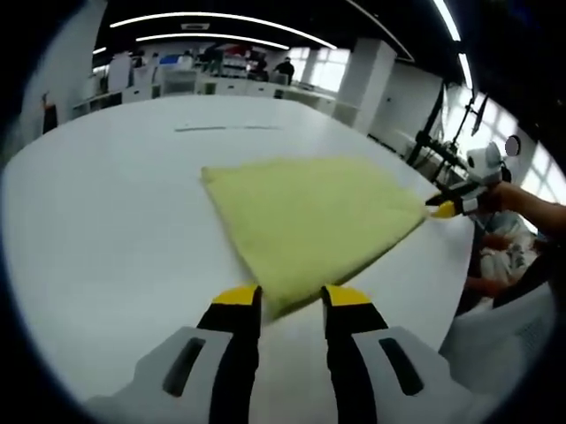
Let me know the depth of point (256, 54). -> As far as I can tell, point (256, 54) is 372 cm from the camera.
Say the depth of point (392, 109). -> As far as I can tell, point (392, 109) is 381 cm from the camera.
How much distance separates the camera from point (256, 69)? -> Seen from the camera, point (256, 69) lies at a depth of 373 cm.
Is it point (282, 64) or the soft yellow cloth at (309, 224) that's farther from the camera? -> Measured from the camera, the farther of point (282, 64) and the soft yellow cloth at (309, 224) is point (282, 64).
